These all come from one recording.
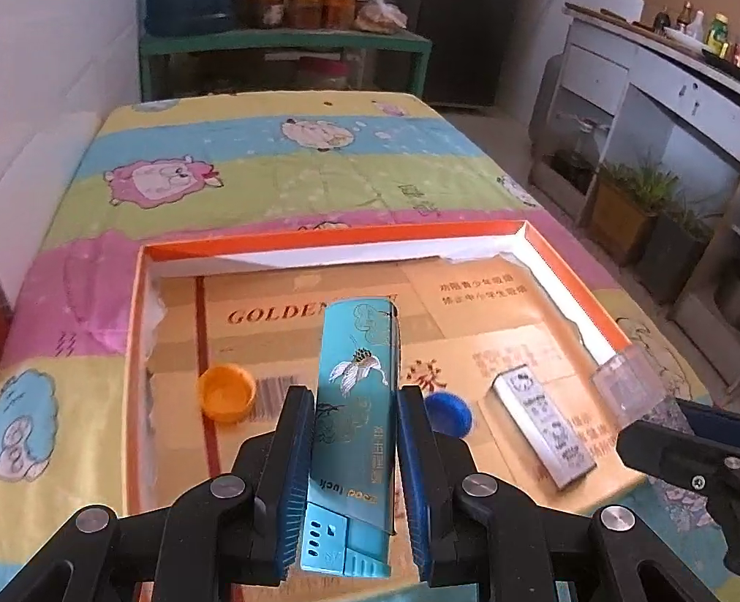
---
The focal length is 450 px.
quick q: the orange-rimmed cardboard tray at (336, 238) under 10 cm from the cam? No.
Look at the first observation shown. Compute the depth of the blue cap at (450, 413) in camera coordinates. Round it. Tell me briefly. Depth: 24 cm.
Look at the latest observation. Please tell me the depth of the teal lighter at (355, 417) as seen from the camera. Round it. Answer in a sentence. Its depth is about 12 cm.
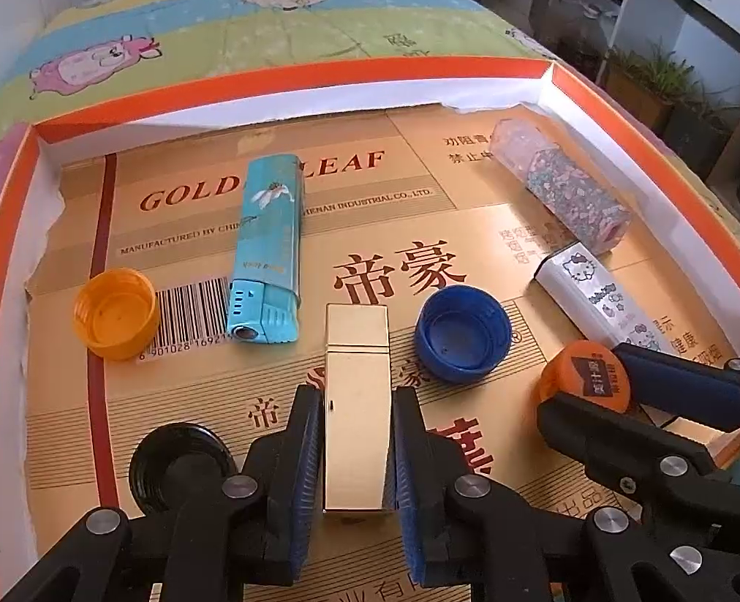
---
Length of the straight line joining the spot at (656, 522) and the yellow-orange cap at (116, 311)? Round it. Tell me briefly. Somewhere around 16 cm.
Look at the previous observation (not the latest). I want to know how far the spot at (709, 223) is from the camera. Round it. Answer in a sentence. The depth is 110 cm.
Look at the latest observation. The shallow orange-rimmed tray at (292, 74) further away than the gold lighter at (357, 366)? Yes.
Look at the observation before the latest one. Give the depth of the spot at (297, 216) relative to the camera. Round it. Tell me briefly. 38 cm.
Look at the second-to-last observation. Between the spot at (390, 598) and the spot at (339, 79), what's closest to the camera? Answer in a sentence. The nearer one is the spot at (390, 598).
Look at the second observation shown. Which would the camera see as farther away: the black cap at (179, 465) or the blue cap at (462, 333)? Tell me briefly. The blue cap.
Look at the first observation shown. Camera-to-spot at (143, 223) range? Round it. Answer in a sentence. That's 34 cm.
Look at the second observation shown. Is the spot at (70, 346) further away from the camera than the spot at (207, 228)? No.
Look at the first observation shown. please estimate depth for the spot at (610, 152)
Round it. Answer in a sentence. It's about 133 cm away.
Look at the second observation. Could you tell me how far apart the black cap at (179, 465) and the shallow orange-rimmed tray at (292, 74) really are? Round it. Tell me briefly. About 18 cm.
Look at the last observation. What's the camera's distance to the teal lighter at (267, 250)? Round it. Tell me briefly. About 15 cm.
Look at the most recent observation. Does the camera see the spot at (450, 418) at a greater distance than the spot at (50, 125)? No.
